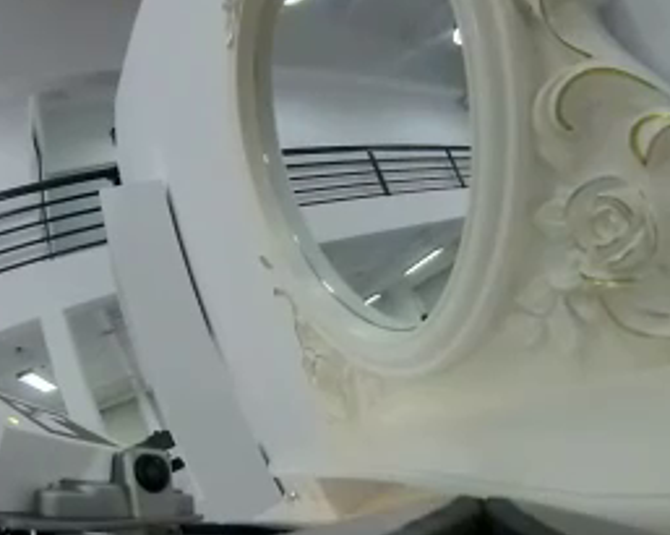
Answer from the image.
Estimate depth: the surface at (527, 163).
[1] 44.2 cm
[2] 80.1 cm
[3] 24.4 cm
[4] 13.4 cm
3
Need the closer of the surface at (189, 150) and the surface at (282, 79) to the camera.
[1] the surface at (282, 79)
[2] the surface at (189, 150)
1
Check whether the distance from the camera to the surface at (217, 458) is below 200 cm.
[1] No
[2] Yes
2
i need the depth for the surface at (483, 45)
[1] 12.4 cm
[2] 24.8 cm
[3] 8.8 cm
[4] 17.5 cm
2
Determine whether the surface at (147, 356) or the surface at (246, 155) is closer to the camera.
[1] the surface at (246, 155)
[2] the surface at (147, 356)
1
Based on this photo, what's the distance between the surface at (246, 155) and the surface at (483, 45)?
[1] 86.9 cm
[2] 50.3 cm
2
